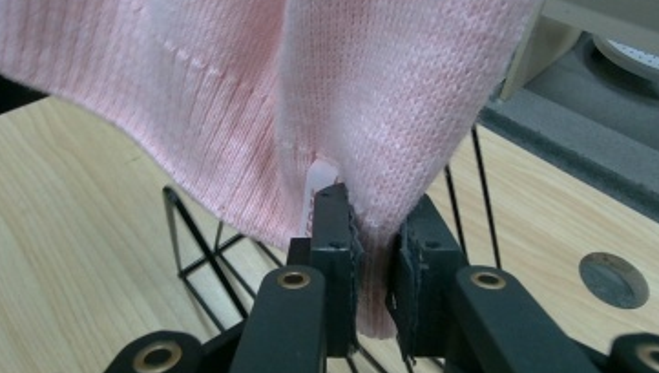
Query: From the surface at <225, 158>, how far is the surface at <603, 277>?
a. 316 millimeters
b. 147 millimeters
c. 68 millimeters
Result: a. 316 millimeters
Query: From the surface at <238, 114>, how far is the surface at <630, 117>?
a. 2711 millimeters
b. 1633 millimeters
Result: b. 1633 millimeters
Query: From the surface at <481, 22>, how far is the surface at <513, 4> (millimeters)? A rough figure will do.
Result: 6 millimeters
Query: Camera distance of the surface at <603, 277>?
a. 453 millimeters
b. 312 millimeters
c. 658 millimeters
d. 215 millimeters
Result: b. 312 millimeters
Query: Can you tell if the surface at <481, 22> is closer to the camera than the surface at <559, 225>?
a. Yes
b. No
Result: a. Yes
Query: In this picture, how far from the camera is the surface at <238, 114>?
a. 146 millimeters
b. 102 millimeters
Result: a. 146 millimeters
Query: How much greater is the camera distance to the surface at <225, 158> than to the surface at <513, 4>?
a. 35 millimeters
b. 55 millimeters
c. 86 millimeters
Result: c. 86 millimeters
